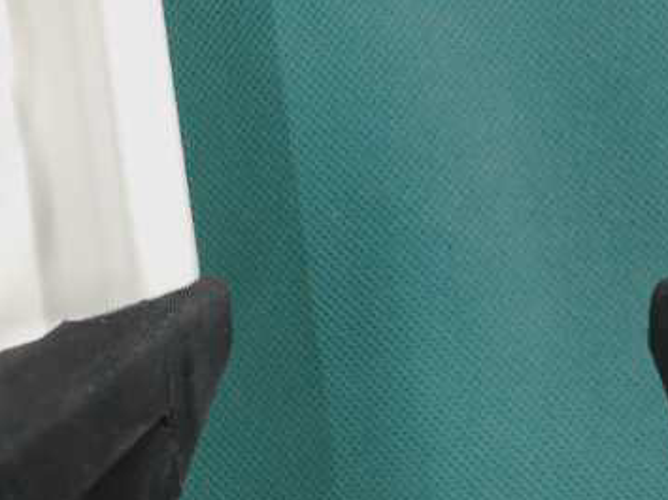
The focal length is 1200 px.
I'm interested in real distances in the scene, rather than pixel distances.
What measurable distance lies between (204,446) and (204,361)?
2.79 inches

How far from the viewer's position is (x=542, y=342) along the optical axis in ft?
0.713

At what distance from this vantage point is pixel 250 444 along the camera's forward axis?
22.5 cm

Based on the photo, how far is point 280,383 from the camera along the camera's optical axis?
224 millimetres

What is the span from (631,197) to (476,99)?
0.034m

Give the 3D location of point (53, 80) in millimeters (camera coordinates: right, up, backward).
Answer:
(-53, 32, -233)

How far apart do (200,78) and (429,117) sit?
0.144 ft

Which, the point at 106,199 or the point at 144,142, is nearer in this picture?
the point at 144,142

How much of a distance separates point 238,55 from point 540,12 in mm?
57

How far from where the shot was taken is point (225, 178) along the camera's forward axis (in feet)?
0.747

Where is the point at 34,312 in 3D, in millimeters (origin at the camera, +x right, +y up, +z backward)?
(-57, -12, -232)

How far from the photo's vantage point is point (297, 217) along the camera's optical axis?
22.5 cm

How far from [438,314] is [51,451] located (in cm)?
11.7

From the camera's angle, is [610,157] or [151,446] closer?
[151,446]

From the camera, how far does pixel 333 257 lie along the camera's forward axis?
22.4cm

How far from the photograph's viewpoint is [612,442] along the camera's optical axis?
21.5 cm

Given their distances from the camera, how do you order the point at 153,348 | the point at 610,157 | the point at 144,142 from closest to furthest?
the point at 153,348 < the point at 144,142 < the point at 610,157

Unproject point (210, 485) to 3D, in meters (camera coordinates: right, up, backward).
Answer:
(-0.023, -0.044, -0.225)

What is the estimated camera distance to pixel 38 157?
23.3cm

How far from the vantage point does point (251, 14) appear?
228mm

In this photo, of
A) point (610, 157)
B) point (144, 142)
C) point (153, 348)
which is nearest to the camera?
point (153, 348)

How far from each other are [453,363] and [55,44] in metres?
0.097
